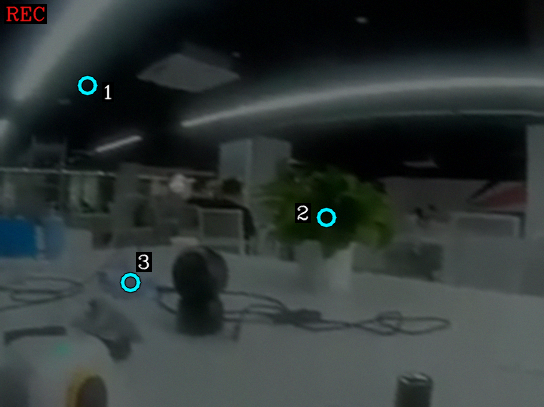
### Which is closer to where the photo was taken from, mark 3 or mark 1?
mark 3

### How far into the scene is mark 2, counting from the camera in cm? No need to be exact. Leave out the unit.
86

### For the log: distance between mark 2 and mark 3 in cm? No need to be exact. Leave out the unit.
47

